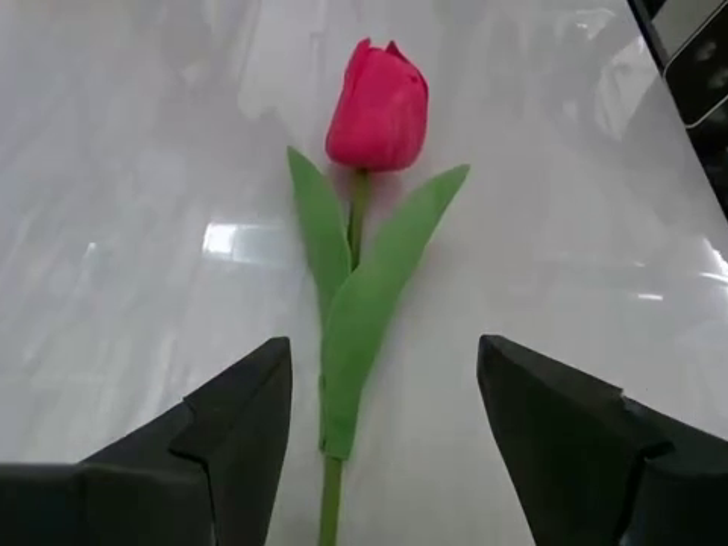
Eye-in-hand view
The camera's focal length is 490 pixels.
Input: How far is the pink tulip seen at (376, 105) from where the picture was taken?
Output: about 6.2 in
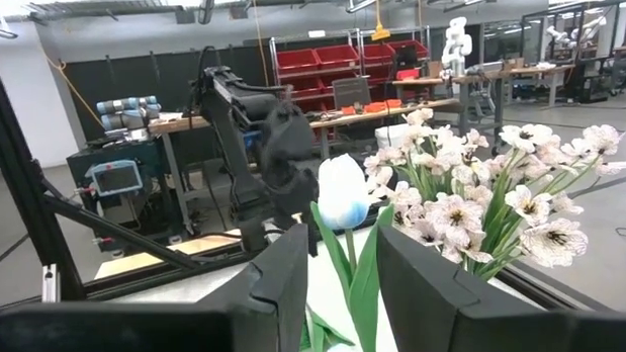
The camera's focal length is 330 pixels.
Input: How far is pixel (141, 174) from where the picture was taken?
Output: about 98.6 in
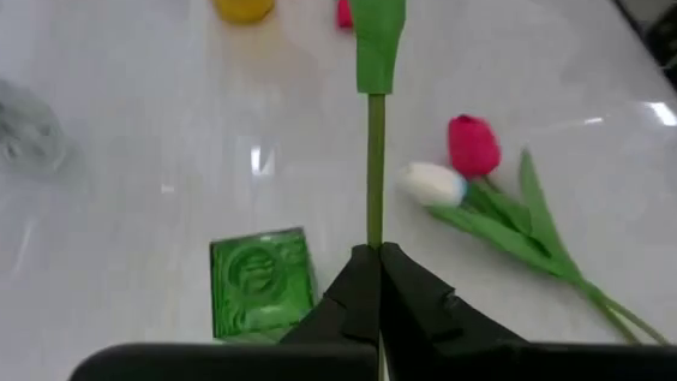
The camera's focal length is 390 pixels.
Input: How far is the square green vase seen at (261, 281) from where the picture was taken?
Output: about 7.6 in
